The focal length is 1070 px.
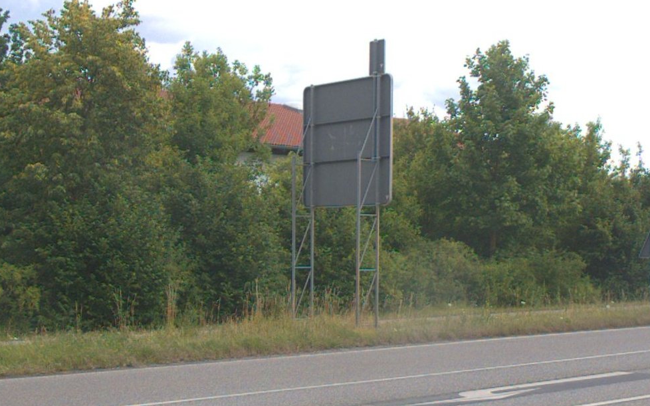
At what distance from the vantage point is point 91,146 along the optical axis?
24228mm

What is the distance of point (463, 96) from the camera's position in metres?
36.2

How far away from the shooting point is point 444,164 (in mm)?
35935

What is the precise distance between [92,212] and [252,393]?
1232 centimetres

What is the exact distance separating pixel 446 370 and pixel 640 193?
26695 millimetres

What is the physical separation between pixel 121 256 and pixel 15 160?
3.79 metres

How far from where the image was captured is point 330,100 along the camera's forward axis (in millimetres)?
21990

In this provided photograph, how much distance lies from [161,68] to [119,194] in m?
3.49

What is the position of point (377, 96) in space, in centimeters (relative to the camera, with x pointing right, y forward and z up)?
(101, 2083, 196)

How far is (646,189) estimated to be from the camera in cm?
4045

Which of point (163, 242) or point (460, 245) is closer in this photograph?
point (163, 242)

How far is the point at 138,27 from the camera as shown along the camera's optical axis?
26.0 metres

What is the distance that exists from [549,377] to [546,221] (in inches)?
918

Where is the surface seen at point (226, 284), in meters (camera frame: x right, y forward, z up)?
(-2.40, 25.91, -1.87)

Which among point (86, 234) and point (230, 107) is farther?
point (230, 107)

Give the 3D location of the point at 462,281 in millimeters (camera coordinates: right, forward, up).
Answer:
(4296, 33559, -2343)

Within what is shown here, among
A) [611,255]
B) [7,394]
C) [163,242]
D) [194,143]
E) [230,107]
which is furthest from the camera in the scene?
[611,255]

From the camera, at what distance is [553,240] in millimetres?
39597

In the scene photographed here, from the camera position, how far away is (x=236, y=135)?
31.9 meters

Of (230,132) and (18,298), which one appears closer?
(18,298)

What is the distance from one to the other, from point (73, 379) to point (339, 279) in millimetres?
14838

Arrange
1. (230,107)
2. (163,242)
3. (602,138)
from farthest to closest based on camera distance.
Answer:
(602,138)
(230,107)
(163,242)

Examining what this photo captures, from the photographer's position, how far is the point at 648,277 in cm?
3763
